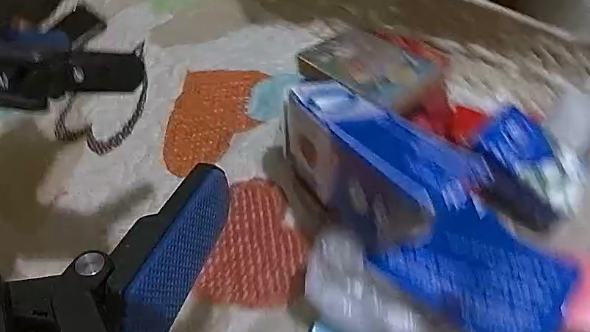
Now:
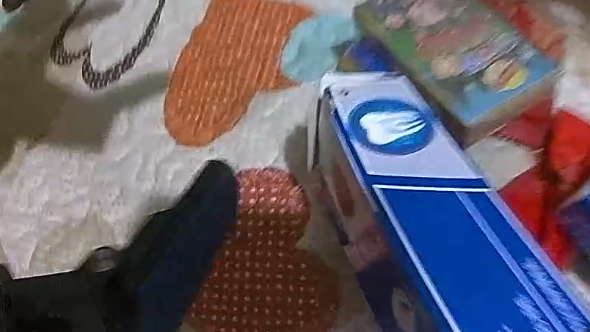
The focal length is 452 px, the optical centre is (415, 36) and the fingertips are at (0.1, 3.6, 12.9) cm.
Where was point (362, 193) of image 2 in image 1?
[323, 133]
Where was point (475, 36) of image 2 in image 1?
[381, 58]
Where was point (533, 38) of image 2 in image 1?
[423, 56]
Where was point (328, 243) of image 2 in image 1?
[302, 208]
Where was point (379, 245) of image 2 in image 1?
[335, 162]
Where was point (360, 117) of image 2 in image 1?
[314, 99]
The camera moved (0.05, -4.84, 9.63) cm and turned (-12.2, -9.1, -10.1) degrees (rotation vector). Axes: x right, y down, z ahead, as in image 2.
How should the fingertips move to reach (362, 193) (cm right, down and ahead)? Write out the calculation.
Match in image 1: (323, 133)
Lens distortion: small
Corrected for the turn = (323, 133) rotated by (12.2, 9.1, 10.1) degrees = (390, 24)
Parallax in y = 24 - 193 = -169 px
Pixels from centre = 24 - 36 = -12 px
Depth = (focal length × move down - pixels from centre × move ahead) / parallax = (452 × (-4.84) - (-12) × 9.63) / (-169) = (-2187.68 - (-115.56)) / (-169) = -2072.12 / (-169) = 12.3 cm
Right of the camera ≈ -1.5 cm
Down from the camera ≈ 4.4 cm
From the fingertips = (right, down, depth) - fingertips = (-1.5, 4.4, 12.3) - (0.1, 3.6, 12.9) = (-1.6, 0.8, -0.6) cm
Would closing now pinch that exact spot? yes
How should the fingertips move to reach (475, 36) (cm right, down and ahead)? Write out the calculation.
Match in image 1: (381, 58)
Lens distortion: small
Corrected for the turn = (381, 58) rotated by (12.2, 9.1, 10.1) degrees = (458, -39)
Parallax in y = -39 - 36 = -75 px
Pixels from centre = -39 - 36 = -75 px
Depth = (focal length × move down - pixels from centre × move ahead) / parallax = (452 × (-4.84) - (-75) × 9.63) / (-75) = (-2187.68 - (-722.25)) / (-75) = -1465.43 / (-75) = 19.5 cm
Right of the camera = (x - centre x) × depth / focal length = (475 - 415) × 19.5 / 452 = 2.6 cm
Down from the camera = (y - centre y) × depth / focal length = (36 - 36) × 19.5 / 452 = 0.0 cm
From the fingertips = (right, down, depth) - fingertips = (2.6, 0.0, 19.5) - (0.1, 3.6, 12.9) = (2.5, -3.6, 6.6) cm
Would closing now pinch that exact spot? no
